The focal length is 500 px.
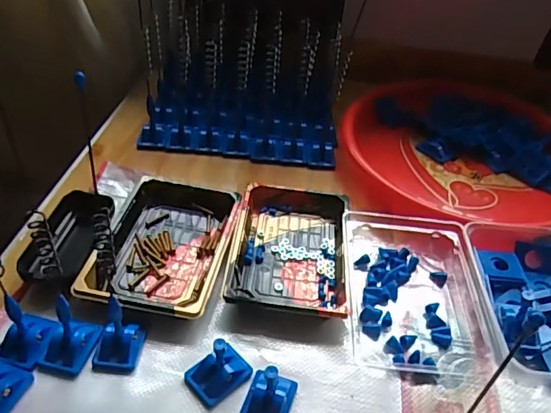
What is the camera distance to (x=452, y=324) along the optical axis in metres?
0.44

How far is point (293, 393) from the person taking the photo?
15.04 inches

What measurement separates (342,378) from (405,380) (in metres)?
0.05

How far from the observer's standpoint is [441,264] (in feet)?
1.63

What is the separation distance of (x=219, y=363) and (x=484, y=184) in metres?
0.40

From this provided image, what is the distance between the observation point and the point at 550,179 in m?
0.61

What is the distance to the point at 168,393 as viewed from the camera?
0.37 meters

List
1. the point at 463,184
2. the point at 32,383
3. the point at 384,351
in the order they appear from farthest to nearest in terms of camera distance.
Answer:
1. the point at 463,184
2. the point at 384,351
3. the point at 32,383

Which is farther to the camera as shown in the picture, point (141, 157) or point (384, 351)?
point (141, 157)

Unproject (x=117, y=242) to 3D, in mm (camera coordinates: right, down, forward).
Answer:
(-151, 34, 480)

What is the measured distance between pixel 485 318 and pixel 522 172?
0.882 ft

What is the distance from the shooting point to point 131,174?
56.7 centimetres

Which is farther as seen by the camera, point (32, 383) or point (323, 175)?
point (323, 175)

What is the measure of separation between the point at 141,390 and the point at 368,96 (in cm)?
44.7

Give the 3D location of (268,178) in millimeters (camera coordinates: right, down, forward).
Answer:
(-8, -33, 588)

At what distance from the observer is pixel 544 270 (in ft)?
1.65

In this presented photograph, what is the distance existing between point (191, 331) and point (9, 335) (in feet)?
0.46

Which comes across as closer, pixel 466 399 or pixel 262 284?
pixel 466 399

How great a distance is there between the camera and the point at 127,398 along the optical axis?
0.37m

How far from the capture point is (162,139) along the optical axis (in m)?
0.62

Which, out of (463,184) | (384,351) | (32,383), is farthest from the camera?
(463,184)

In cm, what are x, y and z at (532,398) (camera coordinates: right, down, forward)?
(20.3, 15.2, 39.6)

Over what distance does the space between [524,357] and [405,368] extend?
9.9 cm
